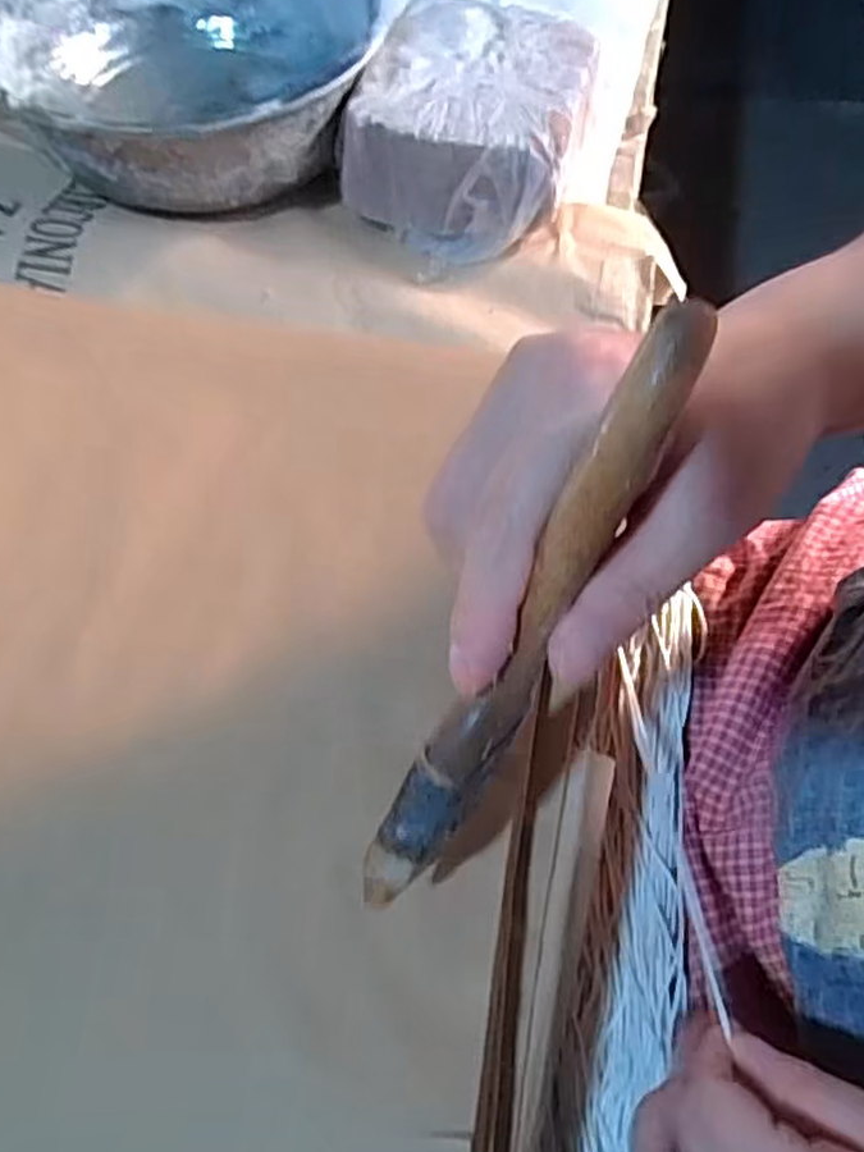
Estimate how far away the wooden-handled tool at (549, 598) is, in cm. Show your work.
Opposite edges: (705, 304), (377, 907)
Real size across the view ~ 16.0 cm
Size in the image = sqrt((705 - 377)**2 + (907 - 304)**2) = 686 px
Focal length ~ 850 px
Depth = focal length * real size / size in the image = 850 * 16.0 / 686 = 19.8 cm
